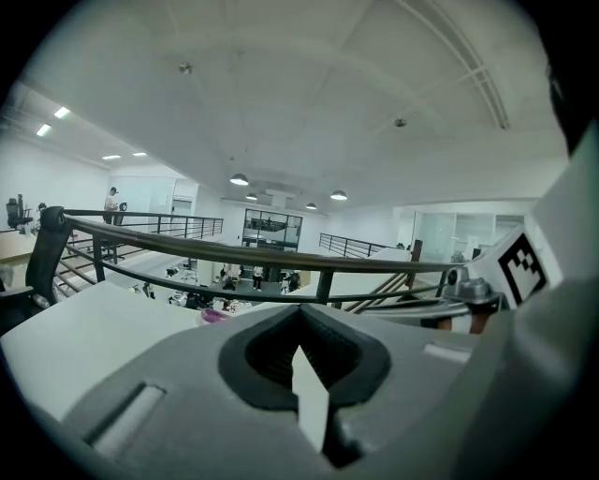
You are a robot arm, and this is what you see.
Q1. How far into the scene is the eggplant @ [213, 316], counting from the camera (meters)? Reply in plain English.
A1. The range from the camera to the eggplant @ [213, 316] is 0.422 meters.

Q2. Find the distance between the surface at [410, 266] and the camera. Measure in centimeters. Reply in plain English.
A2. The distance from the camera to the surface at [410, 266] is 83.0 centimeters.

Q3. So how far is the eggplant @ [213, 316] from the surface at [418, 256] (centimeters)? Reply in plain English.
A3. Measured in 3D, the distance from the eggplant @ [213, 316] to the surface at [418, 256] is 412.8 centimeters.

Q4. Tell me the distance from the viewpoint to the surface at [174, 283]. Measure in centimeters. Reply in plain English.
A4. The range from the camera to the surface at [174, 283] is 53.2 centimeters.

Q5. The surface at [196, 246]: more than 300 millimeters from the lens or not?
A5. Yes.

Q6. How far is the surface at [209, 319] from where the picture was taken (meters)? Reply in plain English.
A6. Seen from the camera, the surface at [209, 319] lies at a depth of 0.406 meters.

